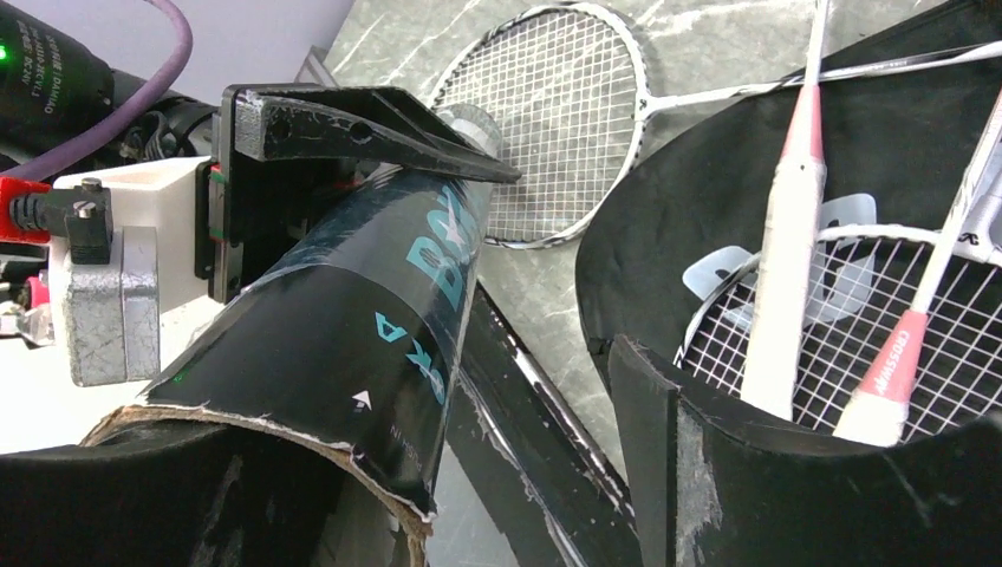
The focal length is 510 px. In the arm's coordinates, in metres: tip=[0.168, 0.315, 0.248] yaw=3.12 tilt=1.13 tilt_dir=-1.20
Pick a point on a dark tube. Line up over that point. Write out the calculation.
Dark tube: at (342, 320)
Going straight down, the gripper lands at: (490, 345)
Gap right in the picture: about 0.003 m
Gap up in the picture: about 0.005 m
Picture right, in the arm's axes = (cos(yaw), sin(yaw)) = (cos(3.12), sin(3.12)) = (-1.000, 0.022)
Picture up, in the arm's axes = (-sin(yaw), cos(yaw)) = (-0.022, -1.000)
Move = gap right * picture right + gap up * picture up = 0.003 * (-1.000, 0.022) + 0.005 * (-0.022, -1.000) = (-0.003, -0.005) m
Goal = tip + move = (0.168, 0.315) + (-0.003, -0.005) = (0.165, 0.310) m
Length of the move = sqrt((-0.003)^2 + (-0.005)^2) = 0.006 m
Lined up already (within 0.02 m)? 0.006 < 0.02, so yes
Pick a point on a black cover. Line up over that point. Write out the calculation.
Black cover: at (708, 177)
Going straight down, the gripper lands at: (490, 345)
Gap right in the picture: about -0.003 m
Gap up in the picture: about 0.108 m
Picture right, in the arm's axes = (cos(yaw), sin(yaw)) = (cos(3.12), sin(3.12)) = (-1.000, 0.022)
Picture up, in the arm's axes = (-sin(yaw), cos(yaw)) = (-0.022, -1.000)
Move = gap right * picture right + gap up * picture up = -0.003 * (-1.000, 0.022) + 0.108 * (-0.022, -1.000) = (0.001, -0.108) m
Goal = tip + move = (0.168, 0.315) + (0.001, -0.108) = (0.169, 0.207) m
Length of the move = sqrt(0.001^2 + (-0.108)^2) = 0.108 m
Lined up already (within 0.02 m)? 0.108 >= 0.02, so no
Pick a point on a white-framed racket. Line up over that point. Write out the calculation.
White-framed racket: at (874, 320)
Going straight down, the gripper lands at: (490, 345)
Gap right in the picture: about 0.080 m
Gap up in the picture: about 0.013 m
Picture right, in the arm's axes = (cos(yaw), sin(yaw)) = (cos(3.12), sin(3.12)) = (-1.000, 0.022)
Picture up, in the arm's axes = (-sin(yaw), cos(yaw)) = (-0.022, -1.000)
Move = gap right * picture right + gap up * picture up = 0.080 * (-1.000, 0.022) + 0.013 * (-0.022, -1.000) = (-0.080, -0.011) m
Goal = tip + move = (0.168, 0.315) + (-0.080, -0.011) = (0.088, 0.304) m
Length of the move = sqrt((-0.080)^2 + (-0.011)^2) = 0.081 m
Lined up already (within 0.02 m)? 0.081 >= 0.02, so no
